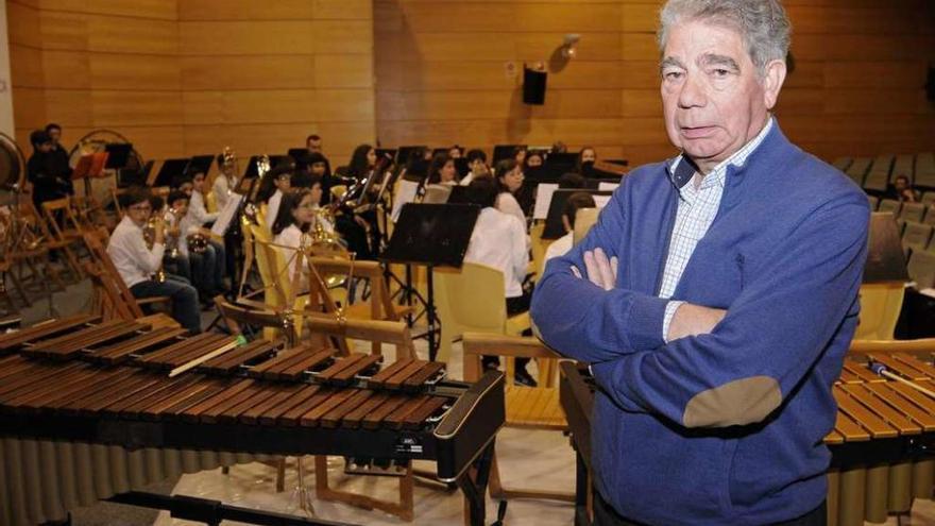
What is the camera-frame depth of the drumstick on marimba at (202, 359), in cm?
367.4
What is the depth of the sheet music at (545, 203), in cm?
847.7
